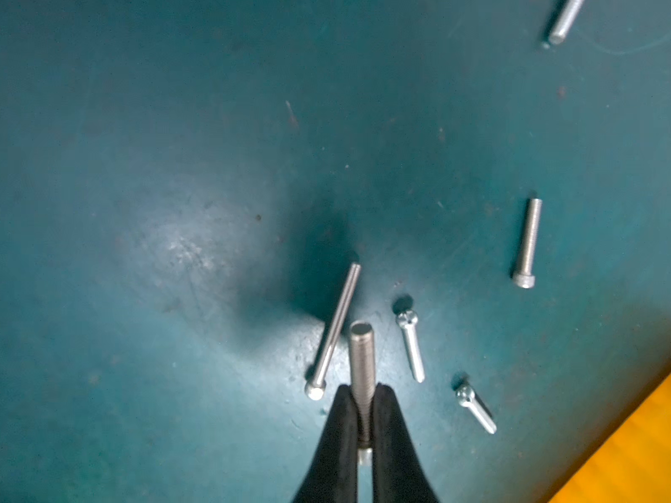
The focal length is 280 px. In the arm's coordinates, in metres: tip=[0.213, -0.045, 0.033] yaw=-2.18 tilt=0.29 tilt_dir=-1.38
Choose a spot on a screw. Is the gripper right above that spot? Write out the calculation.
Screw: at (405, 319)
Spot straight below the gripper: (367, 403)
Gap right in the picture ≈ 0.020 m
Gap up in the picture ≈ 0.015 m
Picture right, in the arm's axes = (cos(yaw), sin(yaw)) = (cos(-2.18), sin(-2.18)) = (-0.572, -0.820)
Picture up, in the arm's axes = (-sin(yaw), cos(yaw)) = (0.820, -0.572)
Move = gap right × picture right + gap up × picture up = 0.020 × (-0.572, -0.820) + 0.015 × (0.820, -0.572) = (0.001, -0.025) m
Target = tip + move = (0.213, -0.045) + (0.001, -0.025) = (0.214, -0.070) m
Length of the move = √(0.001² + (-0.025)²) = 0.025 m
Lined up (within 0.02 m)? 0.025 ≥ 0.02, so no
